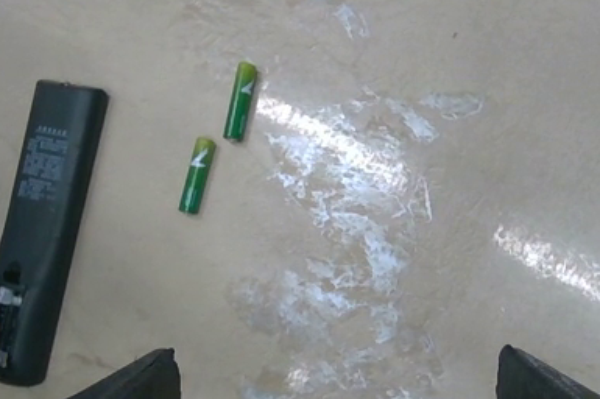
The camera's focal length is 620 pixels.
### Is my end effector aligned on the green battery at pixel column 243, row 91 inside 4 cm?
no

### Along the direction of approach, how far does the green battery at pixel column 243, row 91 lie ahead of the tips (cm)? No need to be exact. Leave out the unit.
22

